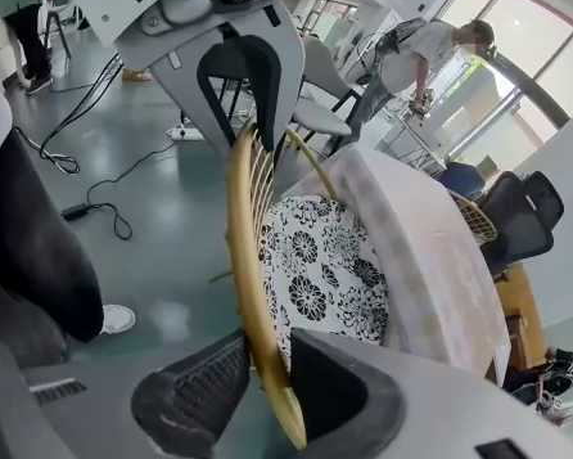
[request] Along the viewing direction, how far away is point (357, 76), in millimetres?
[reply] 1277 millimetres or so.
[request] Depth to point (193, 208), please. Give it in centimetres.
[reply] Roughly 86.8 centimetres.
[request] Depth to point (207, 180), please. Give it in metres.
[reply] Around 0.988 metres.
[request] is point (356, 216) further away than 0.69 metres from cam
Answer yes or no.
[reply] No
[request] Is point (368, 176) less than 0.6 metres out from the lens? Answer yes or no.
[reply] Yes
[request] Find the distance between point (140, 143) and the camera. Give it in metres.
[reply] Looks like 0.898 metres.
